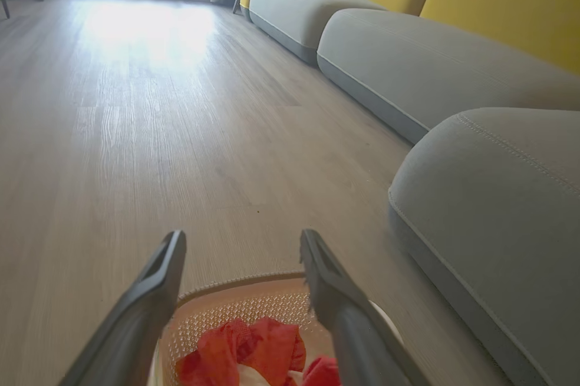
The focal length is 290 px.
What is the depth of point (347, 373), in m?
0.072
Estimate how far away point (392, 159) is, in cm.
103.8
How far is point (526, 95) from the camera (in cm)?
72.9
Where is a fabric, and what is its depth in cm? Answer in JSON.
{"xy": [508, 190], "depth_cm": 43.0}
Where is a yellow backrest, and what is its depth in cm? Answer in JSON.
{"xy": [548, 22], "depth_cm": 107.6}
